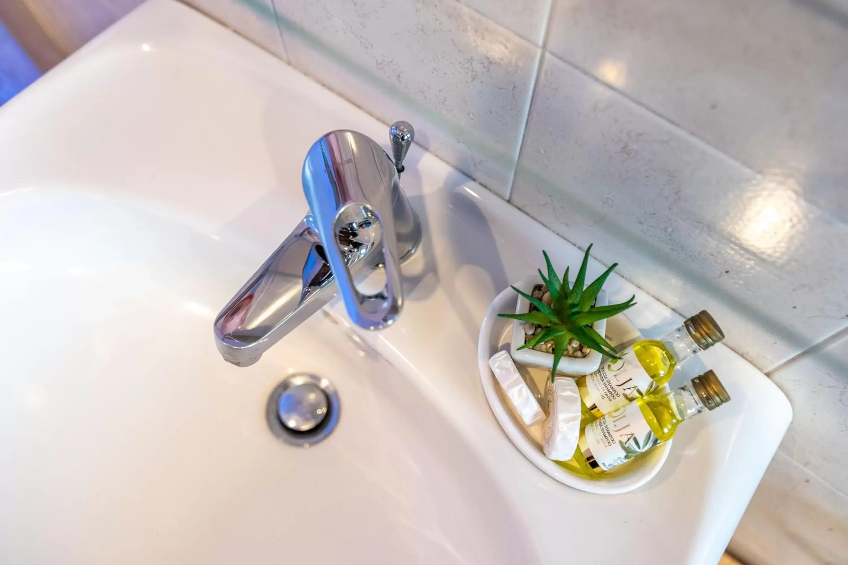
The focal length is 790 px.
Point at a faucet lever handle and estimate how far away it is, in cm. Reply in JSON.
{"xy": [359, 219], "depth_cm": 41.3}
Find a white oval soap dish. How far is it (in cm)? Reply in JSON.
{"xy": [537, 384], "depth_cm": 44.2}
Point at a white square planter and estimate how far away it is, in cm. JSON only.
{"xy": [549, 357], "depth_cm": 41.9}
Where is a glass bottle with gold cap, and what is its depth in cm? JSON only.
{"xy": [643, 425], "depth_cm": 39.3}
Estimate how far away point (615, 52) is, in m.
0.353
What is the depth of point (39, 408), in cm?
50.2
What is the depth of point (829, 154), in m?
0.328
